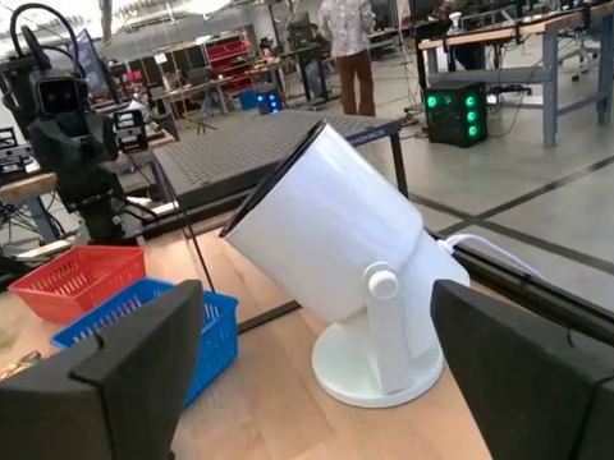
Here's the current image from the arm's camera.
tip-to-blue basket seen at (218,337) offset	left by 0.066 m, down by 0.154 m, forward by 0.197 m
